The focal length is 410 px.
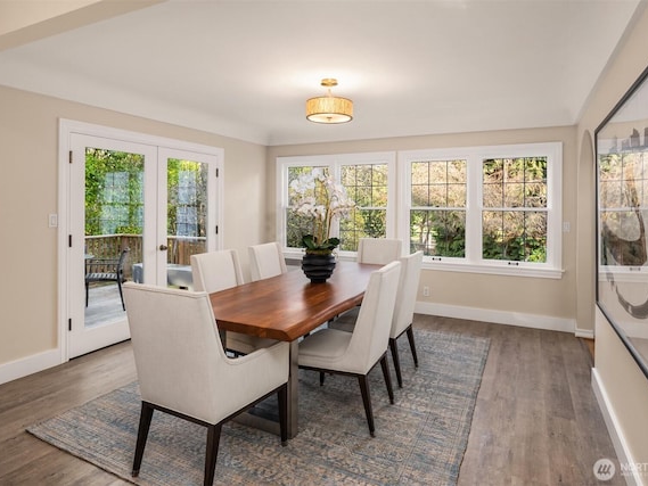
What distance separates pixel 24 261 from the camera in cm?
323

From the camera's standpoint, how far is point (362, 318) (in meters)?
2.30

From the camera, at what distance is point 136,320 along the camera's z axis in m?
1.91

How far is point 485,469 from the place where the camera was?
2043 millimetres

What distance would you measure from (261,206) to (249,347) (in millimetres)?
3514

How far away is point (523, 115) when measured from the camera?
174 inches

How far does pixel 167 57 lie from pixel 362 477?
2990 mm

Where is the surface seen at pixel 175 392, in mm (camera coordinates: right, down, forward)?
(-674, 681, 1880)

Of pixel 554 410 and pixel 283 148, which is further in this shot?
pixel 283 148

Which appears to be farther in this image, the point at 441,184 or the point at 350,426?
the point at 441,184

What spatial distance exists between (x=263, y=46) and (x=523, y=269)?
11.7 feet

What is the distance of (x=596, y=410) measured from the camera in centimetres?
261

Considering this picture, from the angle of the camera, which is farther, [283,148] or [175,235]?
[283,148]

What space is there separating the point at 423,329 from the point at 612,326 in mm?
2377

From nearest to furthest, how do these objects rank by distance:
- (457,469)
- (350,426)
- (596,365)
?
(457,469) → (350,426) → (596,365)

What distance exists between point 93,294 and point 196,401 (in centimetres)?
250

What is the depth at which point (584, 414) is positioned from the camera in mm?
2558

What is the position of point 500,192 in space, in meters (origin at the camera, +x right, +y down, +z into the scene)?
(2.05, -0.58, 4.69)

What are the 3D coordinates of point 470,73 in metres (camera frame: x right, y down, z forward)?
(1.17, -1.35, 3.23)

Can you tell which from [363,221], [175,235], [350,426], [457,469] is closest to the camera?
[457,469]

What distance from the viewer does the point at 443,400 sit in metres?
2.79

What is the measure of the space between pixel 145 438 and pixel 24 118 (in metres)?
2.65

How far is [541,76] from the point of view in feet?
10.8
